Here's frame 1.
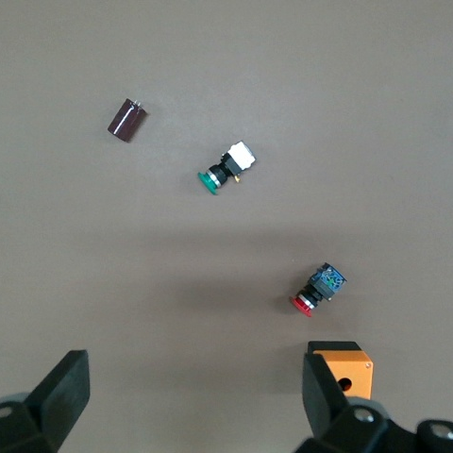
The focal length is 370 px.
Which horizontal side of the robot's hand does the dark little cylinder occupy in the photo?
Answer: left
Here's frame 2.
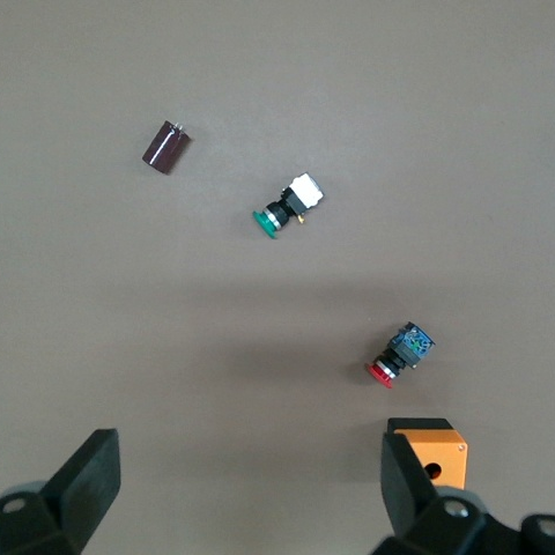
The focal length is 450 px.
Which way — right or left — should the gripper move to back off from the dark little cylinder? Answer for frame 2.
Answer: right
